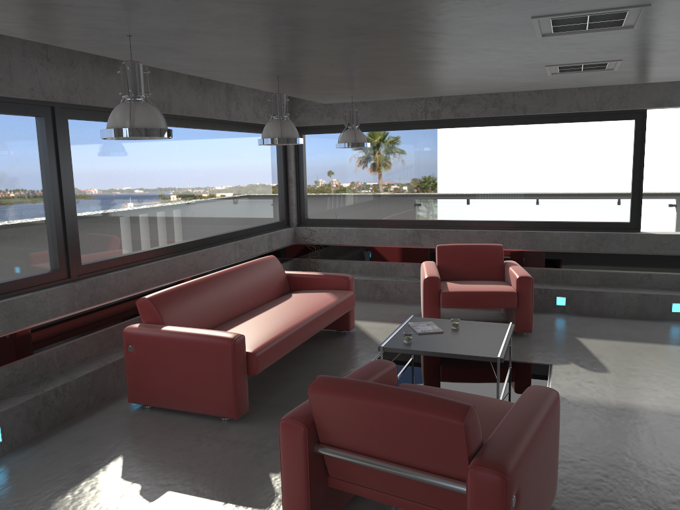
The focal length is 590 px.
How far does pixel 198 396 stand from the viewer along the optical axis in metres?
4.47

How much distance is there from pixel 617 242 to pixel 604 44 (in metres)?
4.04

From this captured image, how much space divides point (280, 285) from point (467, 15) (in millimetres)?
4120

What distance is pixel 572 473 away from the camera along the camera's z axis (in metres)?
3.60

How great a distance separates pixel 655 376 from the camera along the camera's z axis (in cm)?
514

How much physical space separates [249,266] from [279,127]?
1831 millimetres

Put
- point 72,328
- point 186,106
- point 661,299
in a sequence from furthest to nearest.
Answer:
point 661,299, point 186,106, point 72,328

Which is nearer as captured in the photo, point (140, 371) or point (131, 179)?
point (140, 371)

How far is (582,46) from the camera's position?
394cm

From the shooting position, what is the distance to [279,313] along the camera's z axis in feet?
18.4

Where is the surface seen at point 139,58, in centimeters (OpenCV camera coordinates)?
(-135, -132, 397)

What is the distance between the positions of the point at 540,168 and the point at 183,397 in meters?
5.44

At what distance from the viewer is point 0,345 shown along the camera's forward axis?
171 inches

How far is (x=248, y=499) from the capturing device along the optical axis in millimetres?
3417

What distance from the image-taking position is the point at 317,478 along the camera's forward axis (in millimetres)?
2980

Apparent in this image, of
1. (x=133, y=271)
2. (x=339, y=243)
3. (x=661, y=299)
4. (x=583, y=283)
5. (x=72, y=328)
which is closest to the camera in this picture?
(x=72, y=328)

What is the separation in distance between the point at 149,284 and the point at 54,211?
4.21 ft

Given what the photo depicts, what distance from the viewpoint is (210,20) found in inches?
117

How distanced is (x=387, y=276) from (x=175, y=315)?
13.2 feet

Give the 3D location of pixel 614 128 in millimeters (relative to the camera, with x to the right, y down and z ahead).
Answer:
(3406, -1569, 7305)

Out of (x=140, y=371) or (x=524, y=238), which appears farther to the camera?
(x=524, y=238)

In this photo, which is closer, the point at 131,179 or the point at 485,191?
the point at 131,179

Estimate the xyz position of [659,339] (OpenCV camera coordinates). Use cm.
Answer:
(335, 89, 617)
